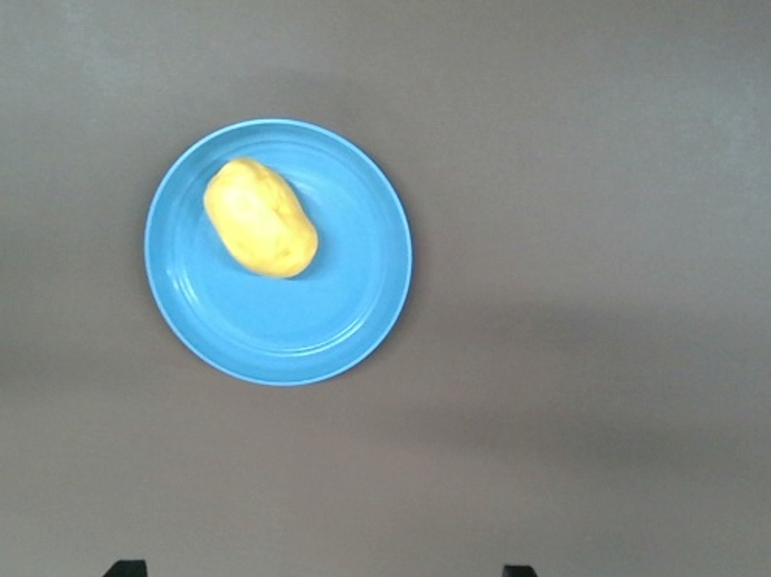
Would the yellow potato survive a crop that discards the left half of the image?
no

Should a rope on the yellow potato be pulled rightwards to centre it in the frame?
yes

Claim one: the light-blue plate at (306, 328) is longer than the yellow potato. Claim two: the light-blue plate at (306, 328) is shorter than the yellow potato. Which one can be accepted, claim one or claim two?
claim one

